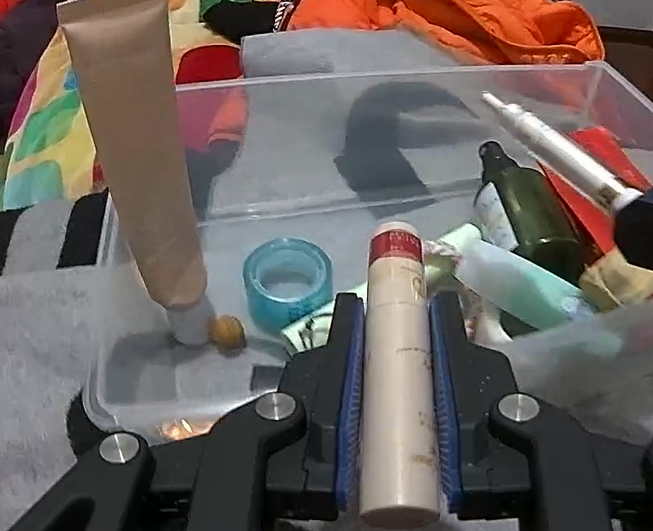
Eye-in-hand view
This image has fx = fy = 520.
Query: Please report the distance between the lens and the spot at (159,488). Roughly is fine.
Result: 3 inches
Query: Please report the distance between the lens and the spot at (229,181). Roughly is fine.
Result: 10 inches
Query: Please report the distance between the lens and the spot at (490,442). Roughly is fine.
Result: 3 inches
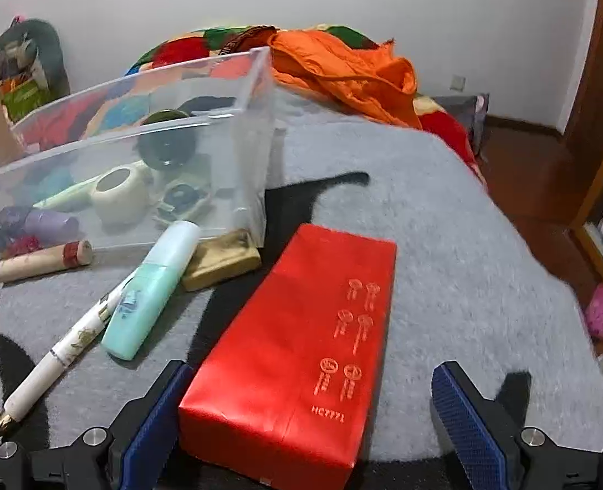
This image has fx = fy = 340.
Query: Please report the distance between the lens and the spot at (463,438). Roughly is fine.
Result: 3 inches
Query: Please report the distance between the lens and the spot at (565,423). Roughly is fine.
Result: 4 inches
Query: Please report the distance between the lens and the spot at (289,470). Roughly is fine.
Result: 3 inches
